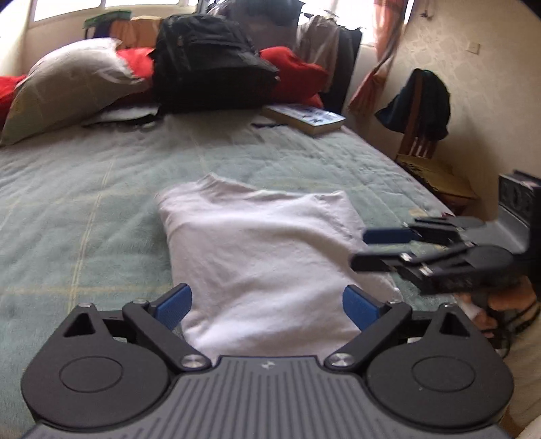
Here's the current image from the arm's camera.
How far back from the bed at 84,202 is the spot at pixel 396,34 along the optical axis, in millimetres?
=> approximately 1022 mm
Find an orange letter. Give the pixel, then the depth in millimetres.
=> I can't tell, because I don't see any orange letter.
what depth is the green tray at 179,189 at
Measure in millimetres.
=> No green tray in view, so I can't say.
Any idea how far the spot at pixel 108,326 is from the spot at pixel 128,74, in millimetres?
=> approximately 707 mm
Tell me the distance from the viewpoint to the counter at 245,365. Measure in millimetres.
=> No counter in view, so I can't say.
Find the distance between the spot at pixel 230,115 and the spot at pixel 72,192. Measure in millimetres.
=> approximately 456 mm
